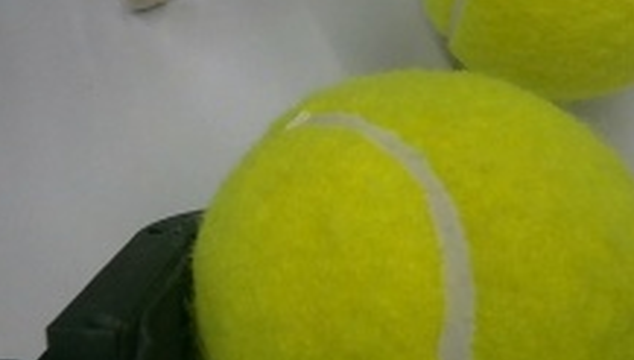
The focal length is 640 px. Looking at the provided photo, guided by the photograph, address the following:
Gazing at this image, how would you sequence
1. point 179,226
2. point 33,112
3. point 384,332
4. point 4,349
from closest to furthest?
point 384,332 < point 179,226 < point 4,349 < point 33,112

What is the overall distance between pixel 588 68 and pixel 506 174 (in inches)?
2.70

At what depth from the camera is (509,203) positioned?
6.6cm

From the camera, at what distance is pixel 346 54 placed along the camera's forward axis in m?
0.168

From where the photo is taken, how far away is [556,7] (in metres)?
0.117

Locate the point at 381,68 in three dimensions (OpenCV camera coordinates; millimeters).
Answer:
(17, -29, 166)

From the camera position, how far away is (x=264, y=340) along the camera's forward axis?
7.0 centimetres

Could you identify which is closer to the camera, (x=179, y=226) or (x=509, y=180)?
(x=509, y=180)

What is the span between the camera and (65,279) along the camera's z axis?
144mm

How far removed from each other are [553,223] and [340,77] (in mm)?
106

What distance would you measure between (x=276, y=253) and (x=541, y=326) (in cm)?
2.9

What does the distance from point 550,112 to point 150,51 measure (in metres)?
0.119

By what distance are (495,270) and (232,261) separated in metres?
0.030

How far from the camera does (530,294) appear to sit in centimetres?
6.3

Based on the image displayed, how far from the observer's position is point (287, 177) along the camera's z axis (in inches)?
2.90

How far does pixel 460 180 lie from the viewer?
0.219ft

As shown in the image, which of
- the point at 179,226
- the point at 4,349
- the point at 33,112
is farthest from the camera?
the point at 33,112

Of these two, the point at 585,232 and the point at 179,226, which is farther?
the point at 179,226

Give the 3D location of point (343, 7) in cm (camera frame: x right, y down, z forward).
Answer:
(0.8, -4.6, 17.4)

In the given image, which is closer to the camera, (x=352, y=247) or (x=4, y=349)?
(x=352, y=247)

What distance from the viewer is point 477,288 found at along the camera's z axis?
2.47 inches

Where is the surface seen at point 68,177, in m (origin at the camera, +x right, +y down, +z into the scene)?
(-0.058, 0.000, 0.155)

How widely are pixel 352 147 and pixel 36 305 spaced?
0.331 ft
